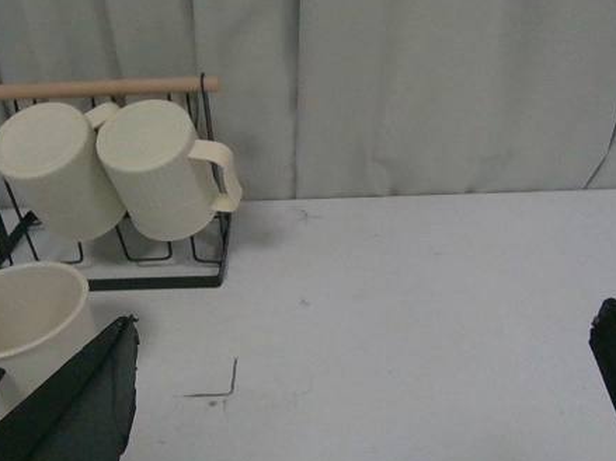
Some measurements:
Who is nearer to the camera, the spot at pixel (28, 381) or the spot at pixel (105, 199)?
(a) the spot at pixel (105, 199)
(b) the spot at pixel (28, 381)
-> b
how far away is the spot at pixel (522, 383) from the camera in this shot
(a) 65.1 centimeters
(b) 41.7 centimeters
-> b
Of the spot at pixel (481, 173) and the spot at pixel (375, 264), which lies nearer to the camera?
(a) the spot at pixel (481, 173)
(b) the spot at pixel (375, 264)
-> b
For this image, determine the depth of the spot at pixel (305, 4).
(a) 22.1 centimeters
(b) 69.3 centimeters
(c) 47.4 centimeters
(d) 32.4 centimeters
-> c
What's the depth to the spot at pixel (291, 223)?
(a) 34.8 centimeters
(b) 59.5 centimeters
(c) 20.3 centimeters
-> b
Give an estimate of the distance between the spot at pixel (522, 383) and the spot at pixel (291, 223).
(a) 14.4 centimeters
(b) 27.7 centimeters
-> b
